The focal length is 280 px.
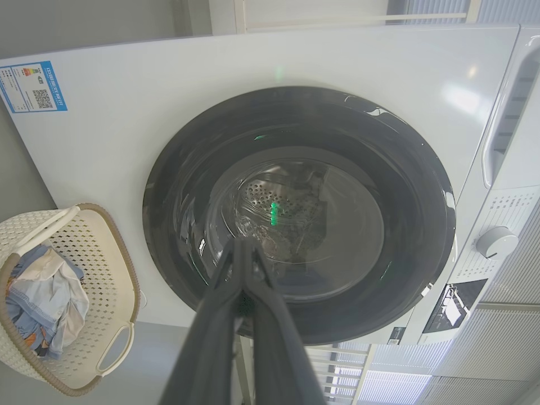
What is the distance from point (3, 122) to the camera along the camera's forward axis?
15.29 inches

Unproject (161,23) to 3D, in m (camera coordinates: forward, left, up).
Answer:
(0.794, 0.329, 0.541)

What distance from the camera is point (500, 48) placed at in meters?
0.293

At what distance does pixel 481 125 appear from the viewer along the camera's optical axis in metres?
0.338

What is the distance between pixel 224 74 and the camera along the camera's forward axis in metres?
0.328

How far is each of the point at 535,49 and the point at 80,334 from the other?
77.6cm

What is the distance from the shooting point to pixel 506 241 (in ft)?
1.334

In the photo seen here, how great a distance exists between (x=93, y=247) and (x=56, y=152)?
184 millimetres

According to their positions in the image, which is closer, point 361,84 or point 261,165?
point 361,84

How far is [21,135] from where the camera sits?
1.301 feet

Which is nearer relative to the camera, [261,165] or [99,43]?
[261,165]

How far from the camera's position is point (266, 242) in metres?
0.525

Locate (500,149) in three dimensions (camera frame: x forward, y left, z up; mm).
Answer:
(352, -282, 65)

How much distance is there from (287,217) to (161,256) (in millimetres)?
226

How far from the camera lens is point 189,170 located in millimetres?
374

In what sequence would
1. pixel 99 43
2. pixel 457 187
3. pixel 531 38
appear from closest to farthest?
pixel 531 38 → pixel 457 187 → pixel 99 43

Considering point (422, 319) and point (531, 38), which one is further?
point (422, 319)

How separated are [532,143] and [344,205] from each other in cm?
24.0

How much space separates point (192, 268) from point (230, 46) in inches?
13.62

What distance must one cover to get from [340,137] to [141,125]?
26.5 centimetres

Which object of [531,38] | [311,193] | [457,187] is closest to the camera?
[531,38]

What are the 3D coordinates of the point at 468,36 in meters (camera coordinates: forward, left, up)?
(0.289, -0.205, 0.172)

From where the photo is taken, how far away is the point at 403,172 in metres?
0.351
